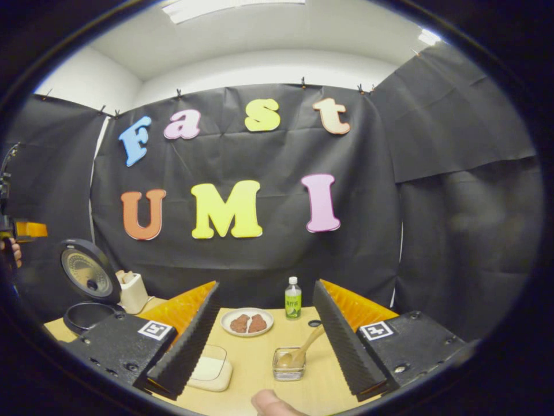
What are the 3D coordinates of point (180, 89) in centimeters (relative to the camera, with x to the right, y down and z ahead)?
(-61.5, -90.2, 85.2)

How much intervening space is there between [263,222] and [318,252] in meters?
0.30

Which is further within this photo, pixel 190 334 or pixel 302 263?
pixel 302 263

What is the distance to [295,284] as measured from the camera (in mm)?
600

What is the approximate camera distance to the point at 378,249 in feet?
2.68

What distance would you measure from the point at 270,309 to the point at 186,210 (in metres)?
0.65

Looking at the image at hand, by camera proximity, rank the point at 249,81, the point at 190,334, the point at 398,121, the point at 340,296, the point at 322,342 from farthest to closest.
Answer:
the point at 249,81
the point at 398,121
the point at 322,342
the point at 340,296
the point at 190,334

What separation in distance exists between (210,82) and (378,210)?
4.410ft

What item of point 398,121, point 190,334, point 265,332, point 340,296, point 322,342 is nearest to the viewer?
point 190,334

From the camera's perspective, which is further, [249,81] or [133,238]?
[249,81]

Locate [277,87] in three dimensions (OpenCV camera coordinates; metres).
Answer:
(0.021, -0.808, 0.871)

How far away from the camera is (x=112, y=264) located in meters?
0.71

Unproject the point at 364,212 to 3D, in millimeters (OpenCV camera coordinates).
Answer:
(432, 22, 838)

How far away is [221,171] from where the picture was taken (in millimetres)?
850

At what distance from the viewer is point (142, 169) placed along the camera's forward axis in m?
0.79

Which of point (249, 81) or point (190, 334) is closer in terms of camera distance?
point (190, 334)

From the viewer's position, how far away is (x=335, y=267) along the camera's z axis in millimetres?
830

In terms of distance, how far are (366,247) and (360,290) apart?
0.901 feet

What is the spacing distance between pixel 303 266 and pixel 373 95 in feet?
3.99

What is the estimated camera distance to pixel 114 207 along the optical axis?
0.74 meters

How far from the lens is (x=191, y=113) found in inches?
32.88

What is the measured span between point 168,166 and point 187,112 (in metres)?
0.39

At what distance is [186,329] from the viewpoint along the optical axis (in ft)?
0.22
